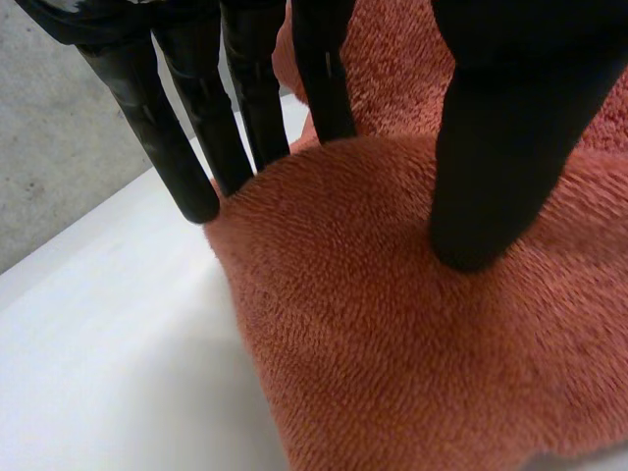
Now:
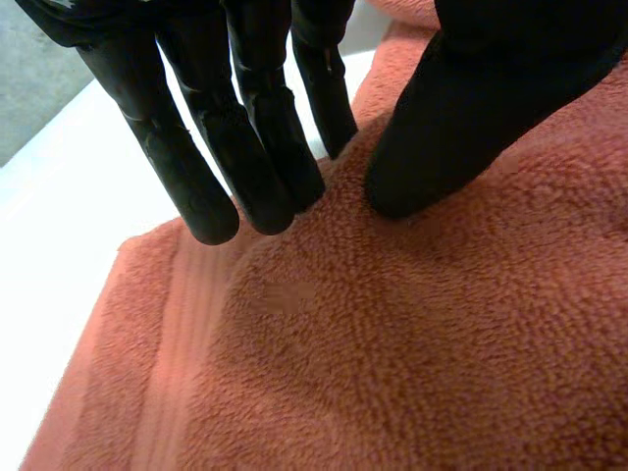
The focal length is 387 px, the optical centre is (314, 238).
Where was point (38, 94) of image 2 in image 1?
[12, 237]
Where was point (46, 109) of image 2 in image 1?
[17, 251]
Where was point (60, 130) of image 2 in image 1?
[22, 278]
